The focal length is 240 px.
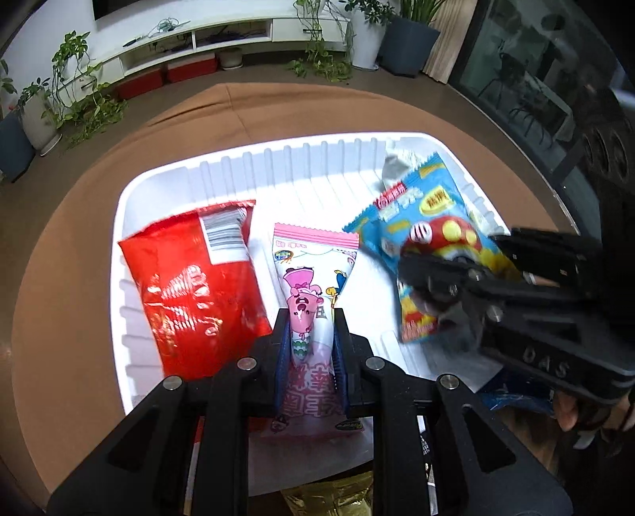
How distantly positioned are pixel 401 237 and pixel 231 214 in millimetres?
112

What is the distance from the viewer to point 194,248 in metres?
0.133

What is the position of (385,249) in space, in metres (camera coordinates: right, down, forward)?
(0.054, -0.004, 0.170)

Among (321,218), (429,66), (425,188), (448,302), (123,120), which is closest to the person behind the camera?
(448,302)

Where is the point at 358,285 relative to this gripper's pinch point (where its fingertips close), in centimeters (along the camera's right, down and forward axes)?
(3.7, -1.2, 5.1)

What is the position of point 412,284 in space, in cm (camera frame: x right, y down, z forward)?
(6.2, 1.8, 14.0)

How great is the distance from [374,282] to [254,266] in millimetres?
91

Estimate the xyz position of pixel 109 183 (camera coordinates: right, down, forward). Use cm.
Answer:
(-22.7, -8.1, 20.2)

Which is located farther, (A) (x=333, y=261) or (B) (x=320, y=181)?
(B) (x=320, y=181)

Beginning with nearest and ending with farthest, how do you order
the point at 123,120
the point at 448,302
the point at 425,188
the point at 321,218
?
the point at 448,302 < the point at 425,188 < the point at 321,218 < the point at 123,120

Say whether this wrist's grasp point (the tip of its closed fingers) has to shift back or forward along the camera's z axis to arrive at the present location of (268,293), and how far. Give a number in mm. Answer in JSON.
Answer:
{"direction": "forward", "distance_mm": 41}

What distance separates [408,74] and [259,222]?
7.242 feet

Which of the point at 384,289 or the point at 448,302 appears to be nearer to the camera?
the point at 448,302

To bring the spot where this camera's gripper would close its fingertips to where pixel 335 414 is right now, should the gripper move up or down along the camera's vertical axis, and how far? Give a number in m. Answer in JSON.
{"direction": "down", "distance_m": 0.038}

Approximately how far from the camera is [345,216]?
20.6 cm

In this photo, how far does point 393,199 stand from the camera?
0.547ft

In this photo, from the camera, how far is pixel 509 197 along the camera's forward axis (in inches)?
10.28

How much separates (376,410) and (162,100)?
5.610ft

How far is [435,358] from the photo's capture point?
0.512 feet

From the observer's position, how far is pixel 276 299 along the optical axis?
169 millimetres

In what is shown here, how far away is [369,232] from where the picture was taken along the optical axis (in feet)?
0.588

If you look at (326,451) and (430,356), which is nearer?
(326,451)

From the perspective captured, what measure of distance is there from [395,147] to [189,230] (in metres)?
0.193

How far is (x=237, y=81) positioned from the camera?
1.204 meters

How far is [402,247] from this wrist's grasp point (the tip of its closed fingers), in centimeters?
7.6

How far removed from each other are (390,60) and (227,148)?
206.2cm

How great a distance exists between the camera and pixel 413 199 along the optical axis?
15.6 centimetres
